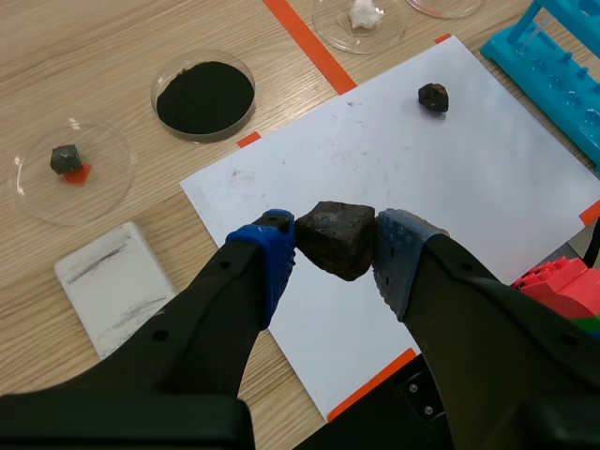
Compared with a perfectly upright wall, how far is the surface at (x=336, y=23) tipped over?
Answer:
89°
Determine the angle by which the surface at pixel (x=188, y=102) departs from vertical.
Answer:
88°
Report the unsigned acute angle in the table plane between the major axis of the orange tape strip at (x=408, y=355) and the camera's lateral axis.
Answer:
34°
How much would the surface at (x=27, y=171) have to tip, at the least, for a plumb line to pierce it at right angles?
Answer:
0°
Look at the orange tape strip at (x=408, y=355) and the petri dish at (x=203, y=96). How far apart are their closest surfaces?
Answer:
21.6cm
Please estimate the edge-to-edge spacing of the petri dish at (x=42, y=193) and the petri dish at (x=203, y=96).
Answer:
3.2cm
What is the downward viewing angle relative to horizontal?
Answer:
70°
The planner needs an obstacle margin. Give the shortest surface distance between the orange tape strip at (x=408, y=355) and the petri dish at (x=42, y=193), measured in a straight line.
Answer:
22.1cm
